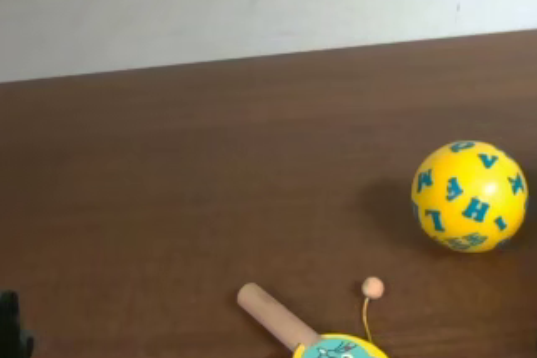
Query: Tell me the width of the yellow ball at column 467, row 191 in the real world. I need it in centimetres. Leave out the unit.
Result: 6.7
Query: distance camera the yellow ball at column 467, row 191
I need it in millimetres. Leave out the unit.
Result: 314
